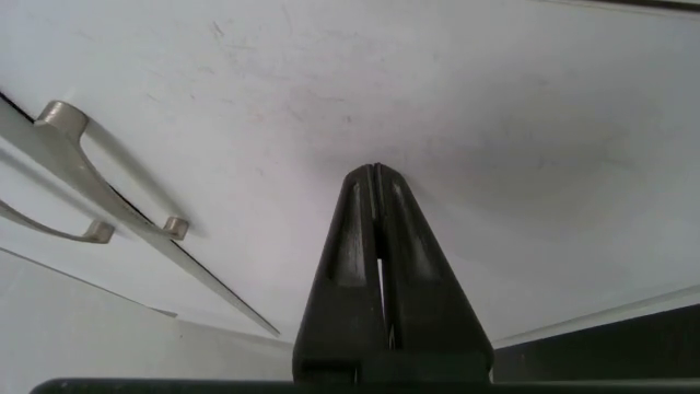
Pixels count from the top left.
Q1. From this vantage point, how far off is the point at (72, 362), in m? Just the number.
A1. 0.710

